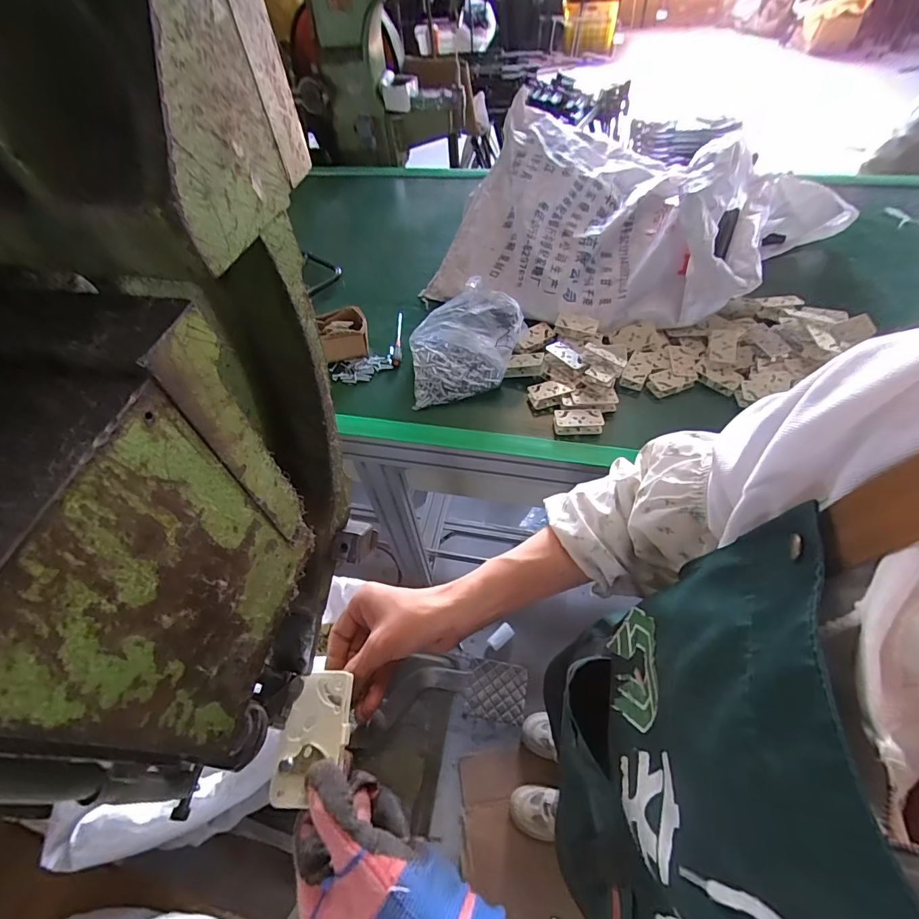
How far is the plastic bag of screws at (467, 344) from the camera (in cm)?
82.9
